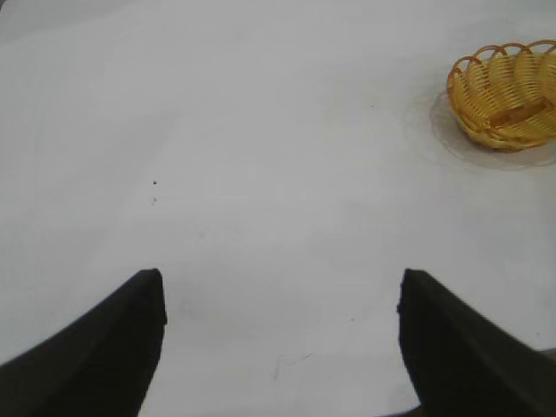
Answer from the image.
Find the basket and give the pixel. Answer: [511, 94]
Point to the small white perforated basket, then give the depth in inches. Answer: I can't spot any small white perforated basket.
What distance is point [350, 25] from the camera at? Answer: About 21.5 inches
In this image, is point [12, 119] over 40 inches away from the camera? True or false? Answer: False
